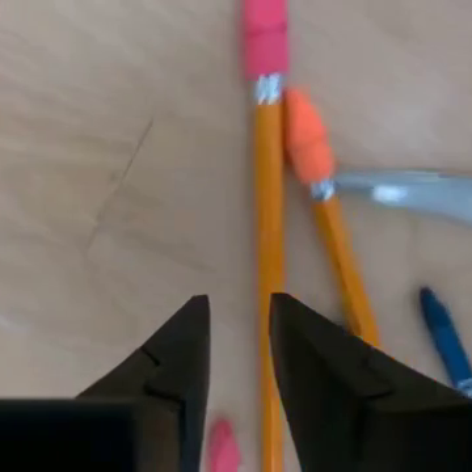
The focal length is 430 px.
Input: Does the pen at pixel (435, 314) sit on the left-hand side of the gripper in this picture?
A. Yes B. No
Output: B
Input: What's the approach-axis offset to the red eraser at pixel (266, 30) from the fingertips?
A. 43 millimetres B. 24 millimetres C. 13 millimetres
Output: B
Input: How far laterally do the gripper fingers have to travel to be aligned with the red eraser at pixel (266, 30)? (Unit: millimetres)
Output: Right 7 millimetres
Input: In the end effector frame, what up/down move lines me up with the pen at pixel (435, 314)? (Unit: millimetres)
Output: Down 18 millimetres
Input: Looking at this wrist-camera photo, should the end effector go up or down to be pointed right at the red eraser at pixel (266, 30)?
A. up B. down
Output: A
